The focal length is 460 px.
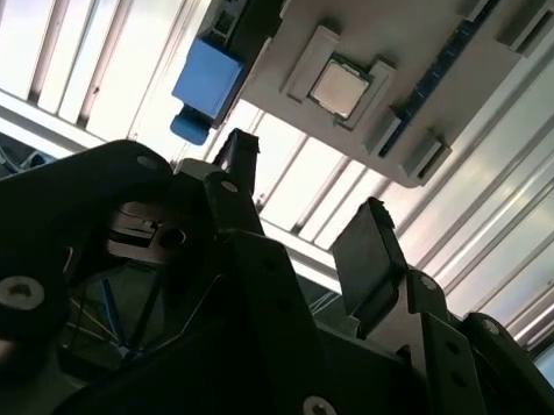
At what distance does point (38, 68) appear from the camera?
1.152 ft

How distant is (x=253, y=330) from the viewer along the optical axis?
76mm

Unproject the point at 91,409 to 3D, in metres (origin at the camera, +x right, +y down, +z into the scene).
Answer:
(-0.025, 0.027, 0.060)

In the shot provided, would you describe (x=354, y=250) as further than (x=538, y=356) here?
No

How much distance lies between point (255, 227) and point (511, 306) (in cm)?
42.5

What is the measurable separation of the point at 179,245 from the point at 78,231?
0.096ft

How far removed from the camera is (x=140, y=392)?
0.07 m

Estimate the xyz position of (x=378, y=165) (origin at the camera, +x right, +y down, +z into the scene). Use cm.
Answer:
(8.2, -3.3, 37.1)

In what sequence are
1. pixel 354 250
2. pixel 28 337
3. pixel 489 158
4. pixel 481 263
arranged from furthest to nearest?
pixel 481 263 > pixel 489 158 > pixel 354 250 > pixel 28 337

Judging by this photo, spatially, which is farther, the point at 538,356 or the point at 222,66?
the point at 538,356

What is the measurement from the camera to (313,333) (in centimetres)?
8.0

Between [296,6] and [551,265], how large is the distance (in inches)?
12.81

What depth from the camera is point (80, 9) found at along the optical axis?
32.8 cm

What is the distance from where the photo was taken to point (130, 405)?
0.06 meters

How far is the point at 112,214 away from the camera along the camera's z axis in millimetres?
106

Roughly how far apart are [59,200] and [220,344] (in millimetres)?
41

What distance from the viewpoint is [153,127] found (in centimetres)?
37.0

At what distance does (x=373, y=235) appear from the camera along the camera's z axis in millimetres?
146

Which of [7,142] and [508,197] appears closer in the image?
[508,197]

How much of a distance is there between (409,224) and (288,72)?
0.567 ft

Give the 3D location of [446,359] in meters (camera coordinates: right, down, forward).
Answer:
(0.034, 0.031, 0.093)

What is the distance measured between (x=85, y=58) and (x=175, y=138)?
8.8cm

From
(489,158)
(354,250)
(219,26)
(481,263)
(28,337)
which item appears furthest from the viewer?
(481,263)
